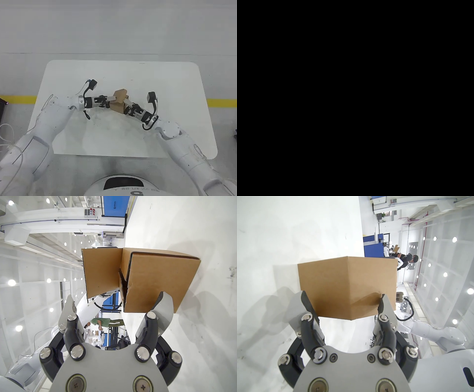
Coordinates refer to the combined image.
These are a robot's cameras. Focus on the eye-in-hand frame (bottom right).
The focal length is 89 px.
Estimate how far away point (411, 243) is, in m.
5.643
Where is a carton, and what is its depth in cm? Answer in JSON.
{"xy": [348, 286], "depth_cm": 10.4}
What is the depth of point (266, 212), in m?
0.084
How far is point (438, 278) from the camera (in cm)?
474.1
